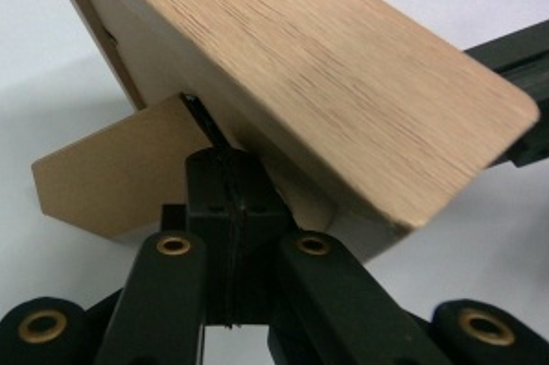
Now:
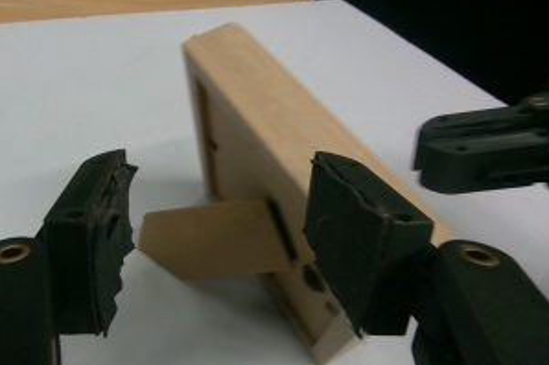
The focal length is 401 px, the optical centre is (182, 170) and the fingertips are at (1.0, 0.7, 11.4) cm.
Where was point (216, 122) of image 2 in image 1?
[102, 6]
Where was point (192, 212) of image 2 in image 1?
[89, 146]
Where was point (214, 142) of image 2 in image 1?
[110, 33]
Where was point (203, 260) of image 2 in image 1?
[126, 207]
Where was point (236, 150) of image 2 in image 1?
[138, 37]
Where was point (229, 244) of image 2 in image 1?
[151, 175]
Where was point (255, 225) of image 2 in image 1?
[178, 140]
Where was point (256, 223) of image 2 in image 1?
[179, 136]
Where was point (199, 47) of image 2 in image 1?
out of view
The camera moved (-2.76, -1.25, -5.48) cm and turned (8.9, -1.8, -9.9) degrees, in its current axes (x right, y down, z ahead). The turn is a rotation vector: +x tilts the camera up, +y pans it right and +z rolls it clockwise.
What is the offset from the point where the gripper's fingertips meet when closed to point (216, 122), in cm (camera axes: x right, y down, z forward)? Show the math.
In image 1: (102, 6)
Lens distortion: small
Without the rotation = (102, 6) rotated by (-8.9, 1.8, 9.9) degrees = (141, 66)
Disparity in x = 141 - 216 = -75 px
Pixels from centre = 141 - 182 = -41 px
Depth = (focal length · move right - pixels from centre · move ahead) / disparity = (401 · (-2.76) - (-41) · (-5.48)) / (-75) = (-1106.76 - 224.68) / (-75) = -1331.44 / (-75) = 17.8 cm
Right of the camera = (x - centre x) · depth / focal length = (216 - 182) · 17.8 / 401 = 1.5 cm
Down from the camera = (y - centre y) · depth / focal length = (122 - 170) · 17.8 / 401 = -2.1 cm
Offset = (right, down, depth) - fingertips = (1.5, -2.1, 17.8) - (1.0, 0.7, 11.4) = (0.5, -2.8, 6.4) cm
Would closing now pinch that exact spot? no
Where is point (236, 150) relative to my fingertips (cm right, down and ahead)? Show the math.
In image 1: (138, 37)
Lens distortion: small
Without the rotation = (138, 37) rotated by (-8.9, 1.8, 9.9) degrees = (169, 99)
Disparity in x = 169 - 236 = -67 px
Pixels from centre = 169 - 182 = -13 px
Depth = (focal length · move right - pixels from centre · move ahead) / disparity = (401 · (-2.76) - (-13) · (-5.48)) / (-67) = (-1106.76 - 71.24) / (-67) = -1178 / (-67) = 17.6 cm
Right of the camera = (x - centre x) · depth / focal length = (236 - 182) · 17.6 / 401 = 2.4 cm
Down from the camera = (y - centre y) · depth / focal length = (150 - 170) · 17.6 / 401 = -0.9 cm
Offset = (right, down, depth) - fingertips = (2.4, -0.9, 17.6) - (1.0, 0.7, 11.4) = (1.4, -1.6, 6.2) cm
Would closing now pinch that exact spot? no
